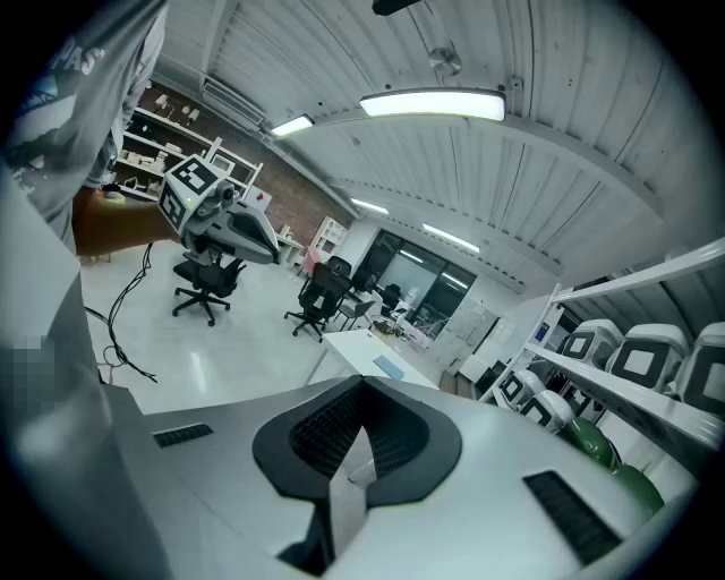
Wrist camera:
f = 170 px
Question: Give an estimate of the distance between the table at (354, 352) and the spot at pixel (246, 192). (in meters)
Answer: 3.80 meters

Question: Say how far the spot at pixel (401, 368) is from the spot at pixel (418, 312). (in meters)
Answer: 3.96 meters

Question: Out of the spot at pixel (509, 282) and the table at (354, 352), which one is the farther away?
Answer: the spot at pixel (509, 282)

Question: camera to the spot at pixel (401, 368) distance pls
(in meters)
Answer: 1.18 meters

